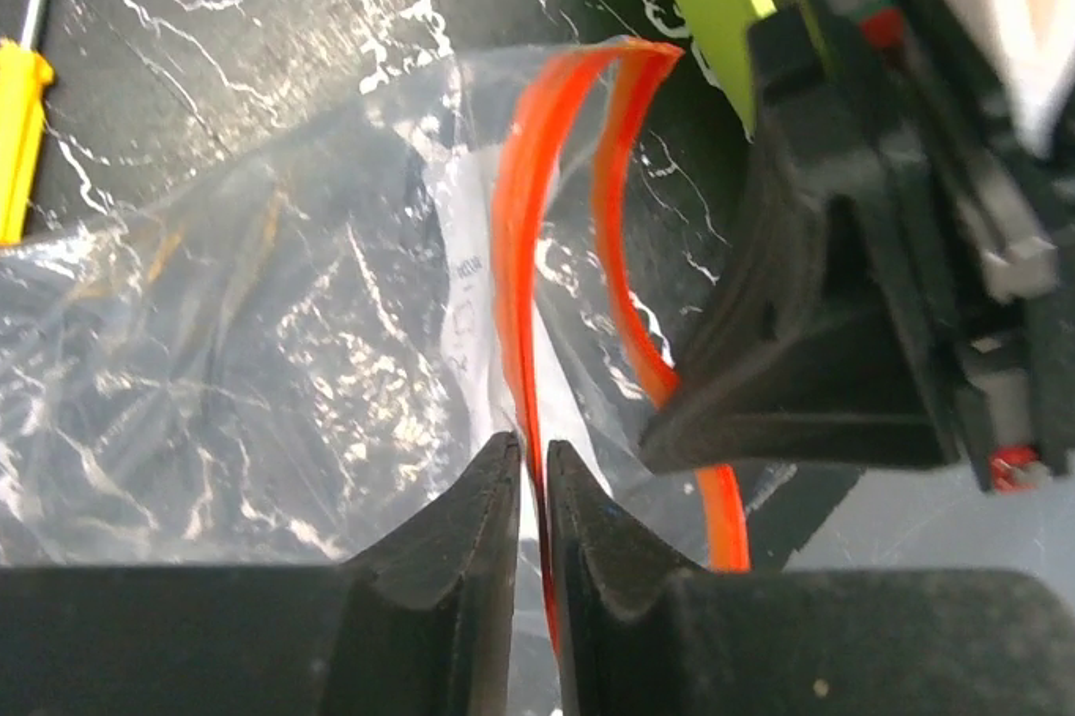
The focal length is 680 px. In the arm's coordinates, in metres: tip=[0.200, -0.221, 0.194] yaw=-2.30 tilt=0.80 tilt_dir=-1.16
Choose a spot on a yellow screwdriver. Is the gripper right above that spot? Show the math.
Yellow screwdriver: pixel (3, 144)
Where the gripper would land: (382, 350)
Offset right in the picture ~ -0.130 m
Offset up in the picture ~ 0.081 m
Picture right, in the arm's axes = (cos(yaw), sin(yaw)) = (cos(-2.30), sin(-2.30)) = (-0.666, -0.746)
Picture up, in the arm's axes = (-sin(yaw), cos(yaw)) = (0.746, -0.666)
Move = offset right * picture right + offset up * picture up = -0.130 * (-0.666, -0.746) + 0.081 * (0.746, -0.666) = (0.147, 0.043) m
New position = tip + move = (0.200, -0.221) + (0.147, 0.043) = (0.347, -0.178) m
Length of the move = sqrt(0.147**2 + 0.043**2) = 0.153 m
Lined up (within 0.02 m)? 0.153 >= 0.02, so no
